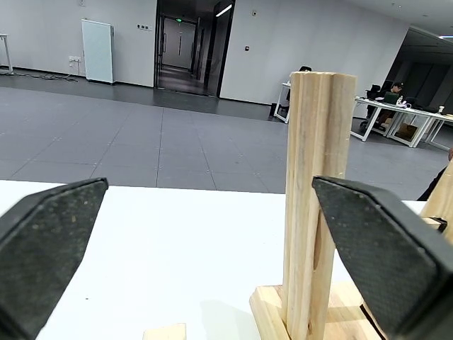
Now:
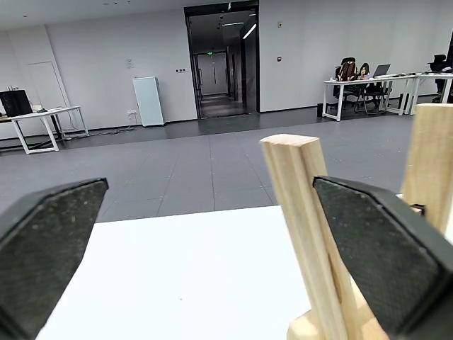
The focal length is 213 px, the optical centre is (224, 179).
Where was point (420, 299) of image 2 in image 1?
on the gripper
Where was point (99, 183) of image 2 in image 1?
on the gripper
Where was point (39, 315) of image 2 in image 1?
on the gripper
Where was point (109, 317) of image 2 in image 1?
out of view
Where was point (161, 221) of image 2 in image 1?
hidden
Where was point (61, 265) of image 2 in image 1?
on the gripper
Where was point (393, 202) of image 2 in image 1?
on the gripper
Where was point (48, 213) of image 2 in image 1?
on the gripper
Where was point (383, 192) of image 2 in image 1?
on the gripper
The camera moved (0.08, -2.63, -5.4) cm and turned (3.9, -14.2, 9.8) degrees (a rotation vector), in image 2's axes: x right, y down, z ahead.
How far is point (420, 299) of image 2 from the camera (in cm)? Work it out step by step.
In image 1: it moves with the camera, so can't triangulate
Depth: about 4.7 cm
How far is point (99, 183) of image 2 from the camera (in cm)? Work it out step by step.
In image 1: it moves with the camera, so can't triangulate
Depth: about 9.1 cm
